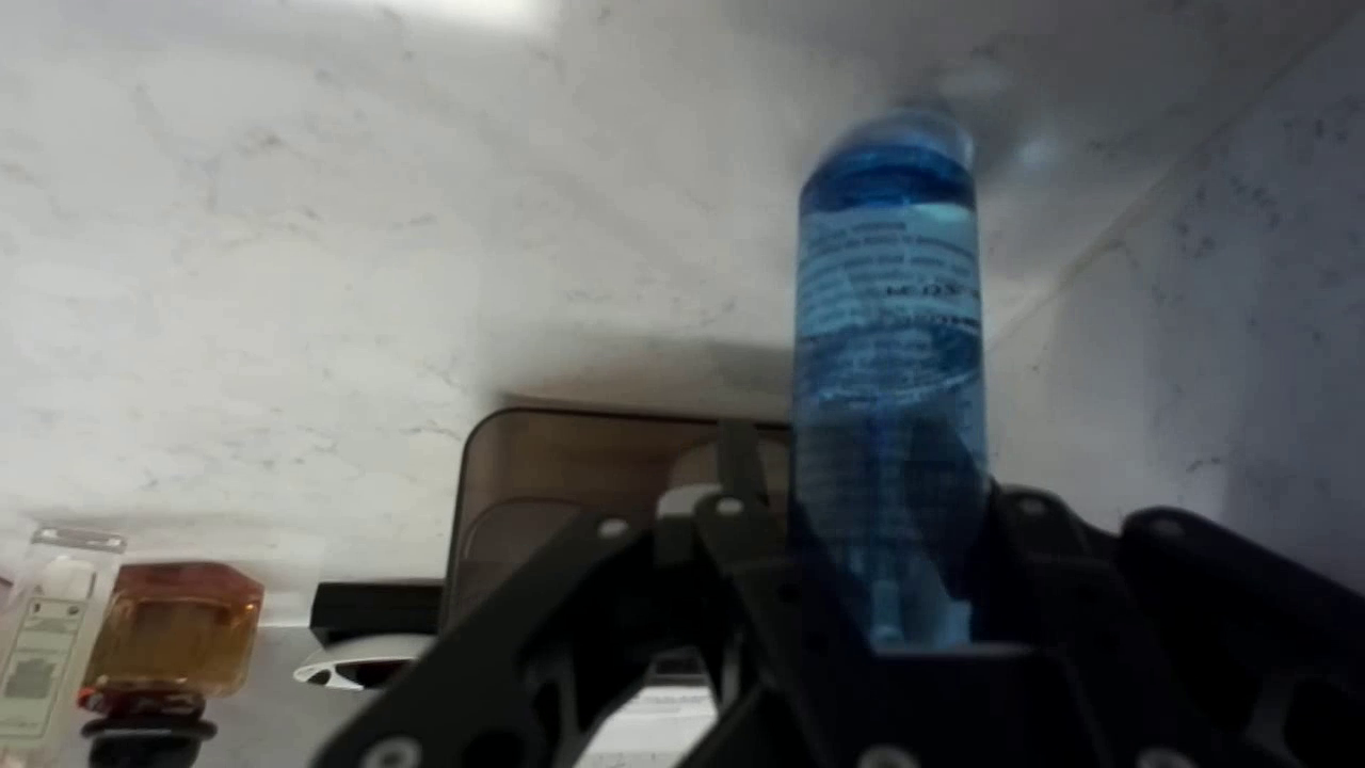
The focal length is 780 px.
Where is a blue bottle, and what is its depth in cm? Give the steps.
Location: (888, 390)
Opposite edges: (794, 382), (981, 377)
Size in the image = sqrt((981 - 794)^2 + (382 - 377)^2) = 187 px
Physical size: about 3.1 cm
Depth = focal length * physical size / size in the image = 780 * 3.1 / 187 = 12.9 cm
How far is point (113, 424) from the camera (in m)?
0.212
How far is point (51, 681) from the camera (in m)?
0.259
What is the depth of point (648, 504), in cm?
20.7
